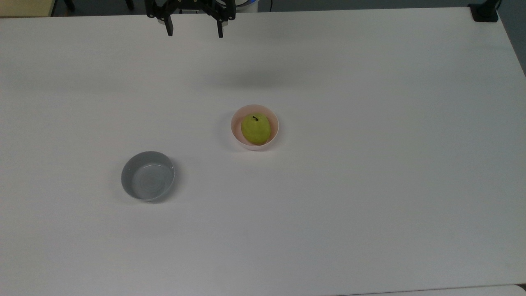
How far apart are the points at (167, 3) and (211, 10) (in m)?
0.08
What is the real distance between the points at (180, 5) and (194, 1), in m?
0.03
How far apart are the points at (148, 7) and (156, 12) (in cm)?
2.0
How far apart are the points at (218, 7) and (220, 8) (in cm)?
0.2
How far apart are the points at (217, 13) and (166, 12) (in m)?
0.09
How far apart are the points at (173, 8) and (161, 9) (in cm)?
3.9
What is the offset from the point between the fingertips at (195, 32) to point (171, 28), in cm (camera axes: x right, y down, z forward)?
-4.3, -0.8, -0.2
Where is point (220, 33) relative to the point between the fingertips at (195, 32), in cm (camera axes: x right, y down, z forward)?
4.9, 0.6, -1.3
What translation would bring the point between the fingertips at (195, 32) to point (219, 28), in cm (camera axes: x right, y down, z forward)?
4.7, 0.0, -2.4
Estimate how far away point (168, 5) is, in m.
0.61
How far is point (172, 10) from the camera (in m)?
0.61
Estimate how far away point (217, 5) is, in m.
0.63
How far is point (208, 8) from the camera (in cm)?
60.8
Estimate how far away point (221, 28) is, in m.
0.66
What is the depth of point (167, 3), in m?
0.62
